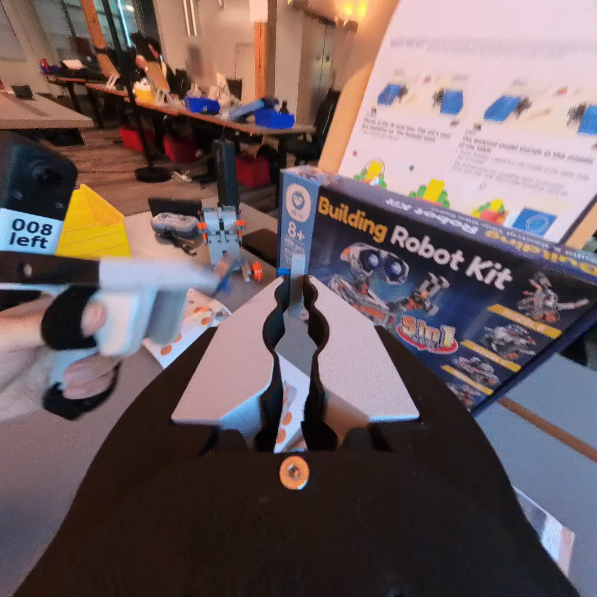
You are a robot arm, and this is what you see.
closer one (the smooth grey plastic beam at (296, 274), the dark-blue cardboard kit box at (452, 290)) = smooth grey plastic beam
estimated 3D distance, the smooth grey plastic beam at (296, 274) to the dark-blue cardboard kit box at (452, 290) (cm) = 17.0
sensor-to-surface at (369, 209) distance (cm) = 25.5
